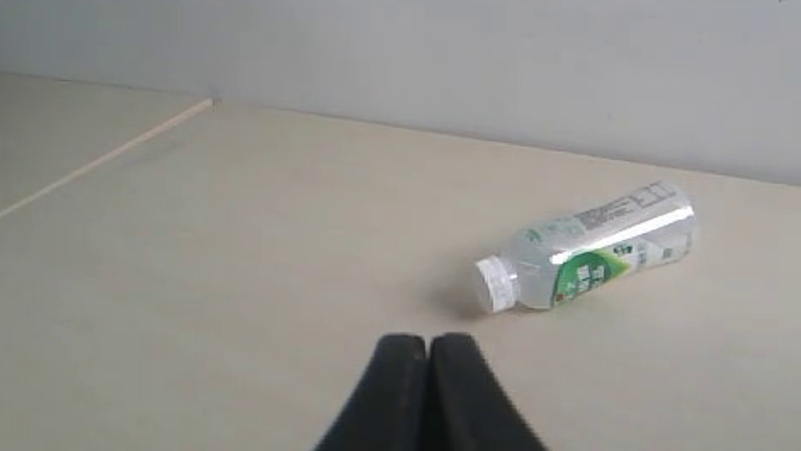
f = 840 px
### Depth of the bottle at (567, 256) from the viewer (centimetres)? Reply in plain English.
From the lens, the bottle at (567, 256) is about 62 centimetres away.

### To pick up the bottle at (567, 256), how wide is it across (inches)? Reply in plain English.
From the image, the width of the bottle at (567, 256) is estimated at 2 inches.

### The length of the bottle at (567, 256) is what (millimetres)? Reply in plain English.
End to end, the bottle at (567, 256) spans about 177 millimetres.

